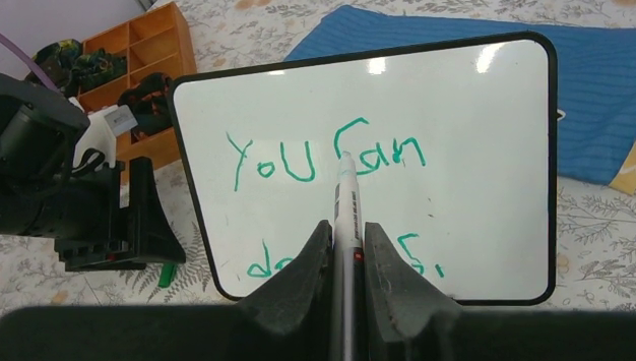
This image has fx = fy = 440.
What depth would a depth sensor at the camera report for the point at [486, 106]? Answer: 11.8 in
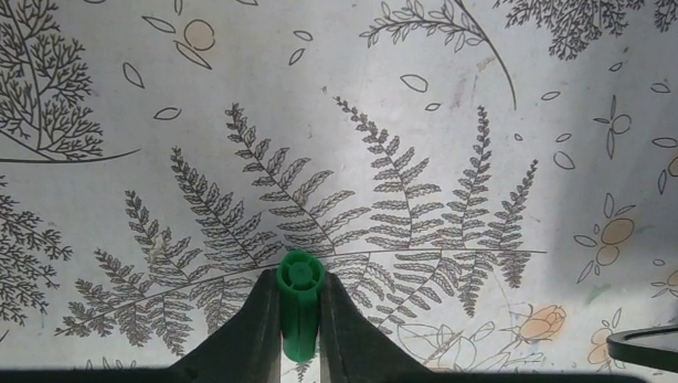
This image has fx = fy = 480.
What depth would a depth sensor at the camera report for the point at [2, 346]? Answer: 5.4 in
